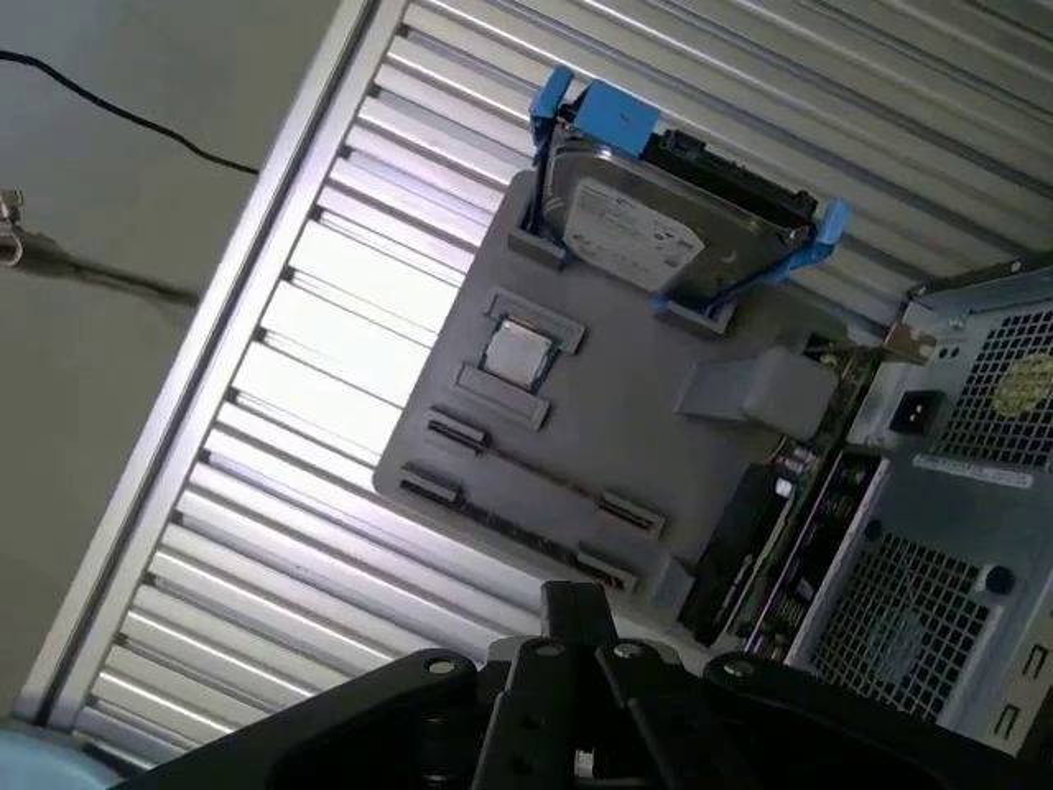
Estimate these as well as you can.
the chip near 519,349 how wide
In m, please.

Looks like 0.034 m.

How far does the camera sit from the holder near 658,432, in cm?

Roughly 37.5 cm from the viewpoint.

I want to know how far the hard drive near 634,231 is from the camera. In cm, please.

The hard drive near 634,231 sits about 28.4 cm away.

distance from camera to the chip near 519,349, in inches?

That's 14.4 in.

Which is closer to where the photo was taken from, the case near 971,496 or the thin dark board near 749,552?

Looks like the case.

